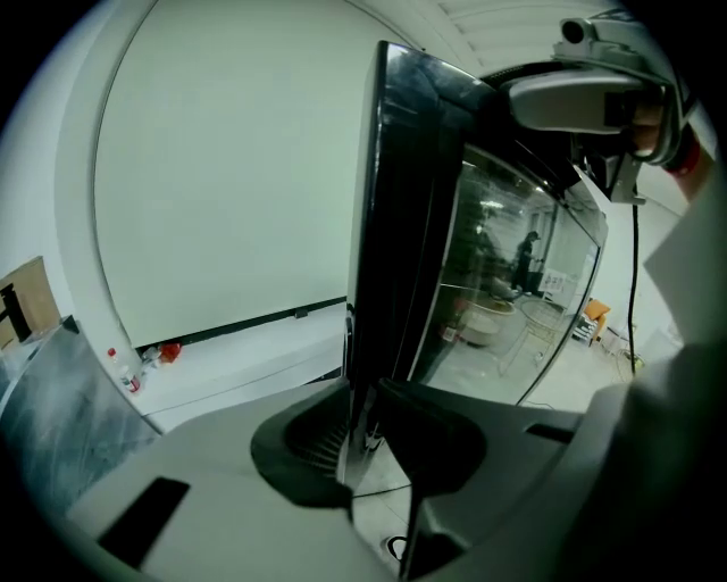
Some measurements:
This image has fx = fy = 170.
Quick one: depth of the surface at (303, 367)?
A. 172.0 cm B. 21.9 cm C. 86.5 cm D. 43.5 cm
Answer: C. 86.5 cm
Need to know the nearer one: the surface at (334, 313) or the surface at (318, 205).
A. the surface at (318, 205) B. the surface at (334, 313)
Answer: A. the surface at (318, 205)
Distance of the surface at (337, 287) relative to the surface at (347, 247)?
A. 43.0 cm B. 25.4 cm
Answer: B. 25.4 cm
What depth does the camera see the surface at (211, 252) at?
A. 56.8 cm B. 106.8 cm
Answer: A. 56.8 cm
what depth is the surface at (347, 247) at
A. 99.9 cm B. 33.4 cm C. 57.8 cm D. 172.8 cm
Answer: A. 99.9 cm
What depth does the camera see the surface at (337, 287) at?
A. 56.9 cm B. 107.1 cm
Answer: B. 107.1 cm
